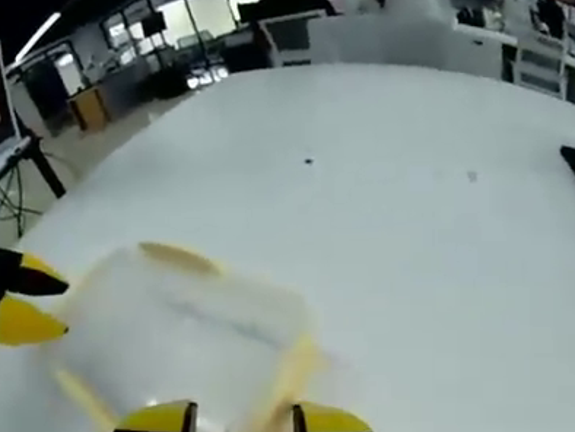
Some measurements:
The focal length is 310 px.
[INFO] point <479, 126> distance from lens (centimetres): 43
[INFO] d(point <54, 82>, the container at pixel <184, 330>) (centimetres): 612
[INFO] point <152, 104> or the container at pixel <184, 330> nearer camera: container at pixel <184, 330>
[INFO] point <224, 15> to point <257, 364> depth separation (centimetres): 426
[INFO] lens-to-point <54, 82> distance (centimetres): 405
